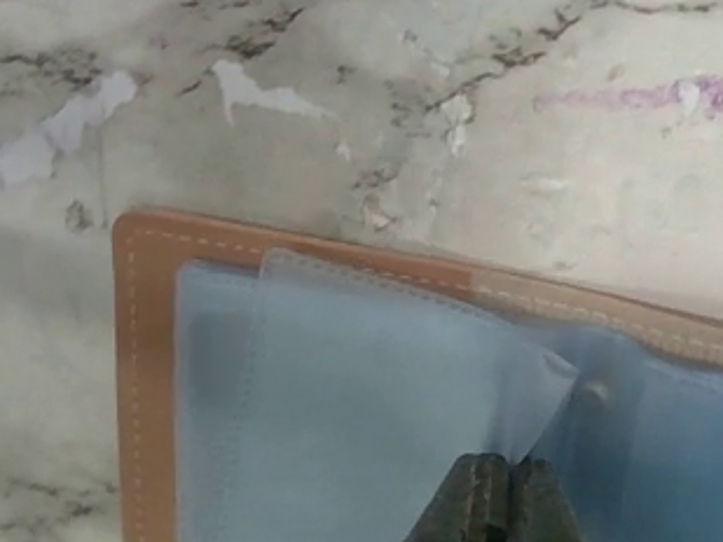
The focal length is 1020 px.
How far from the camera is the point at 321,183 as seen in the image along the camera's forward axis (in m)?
0.160

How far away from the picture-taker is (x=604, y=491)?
14.8cm

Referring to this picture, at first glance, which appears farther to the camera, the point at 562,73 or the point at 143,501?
the point at 143,501

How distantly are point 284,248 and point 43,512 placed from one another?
8.0 cm

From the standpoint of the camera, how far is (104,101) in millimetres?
171

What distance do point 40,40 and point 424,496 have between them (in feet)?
0.306

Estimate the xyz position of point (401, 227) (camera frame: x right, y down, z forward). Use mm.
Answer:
(7, -6, 157)

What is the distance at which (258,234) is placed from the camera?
0.542 ft

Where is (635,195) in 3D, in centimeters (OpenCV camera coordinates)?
(3.9, -1.1, 14.1)

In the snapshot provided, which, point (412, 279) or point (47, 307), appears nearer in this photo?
point (412, 279)

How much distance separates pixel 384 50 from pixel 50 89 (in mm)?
58

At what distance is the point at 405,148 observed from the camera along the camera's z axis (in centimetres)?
15.3

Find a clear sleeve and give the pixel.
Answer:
[419, 335]

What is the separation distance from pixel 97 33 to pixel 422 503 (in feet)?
0.290

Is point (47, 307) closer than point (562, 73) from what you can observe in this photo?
No

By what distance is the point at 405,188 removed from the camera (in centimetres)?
15.5

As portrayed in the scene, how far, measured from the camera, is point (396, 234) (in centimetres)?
15.7

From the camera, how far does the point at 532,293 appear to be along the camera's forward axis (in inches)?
5.86
